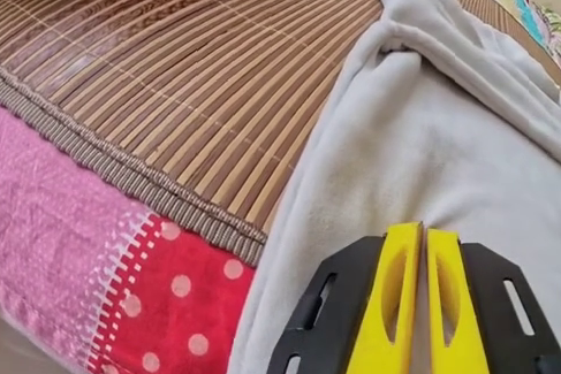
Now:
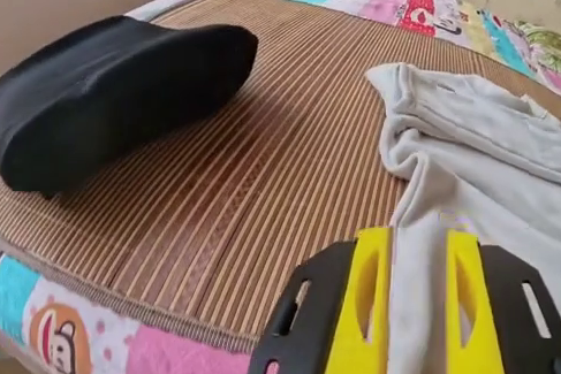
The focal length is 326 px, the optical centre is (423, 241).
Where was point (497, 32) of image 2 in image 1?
[524, 7]
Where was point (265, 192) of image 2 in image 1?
[227, 4]
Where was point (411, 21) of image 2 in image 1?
out of view
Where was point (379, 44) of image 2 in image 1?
out of view
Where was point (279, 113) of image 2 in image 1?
out of view
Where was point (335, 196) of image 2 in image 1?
[313, 36]
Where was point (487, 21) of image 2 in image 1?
out of view
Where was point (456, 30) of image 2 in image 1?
out of view
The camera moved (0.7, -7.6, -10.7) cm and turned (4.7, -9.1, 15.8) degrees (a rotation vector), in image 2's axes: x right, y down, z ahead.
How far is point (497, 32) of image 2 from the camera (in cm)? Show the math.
Match in image 1: (524, 7)
Lens distortion: too large to triangulate
Estimated depth ≈ 135.3 cm
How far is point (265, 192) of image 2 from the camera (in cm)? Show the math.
Match in image 1: (227, 4)
Lens distortion: too large to triangulate
Estimated depth ≈ 34.6 cm
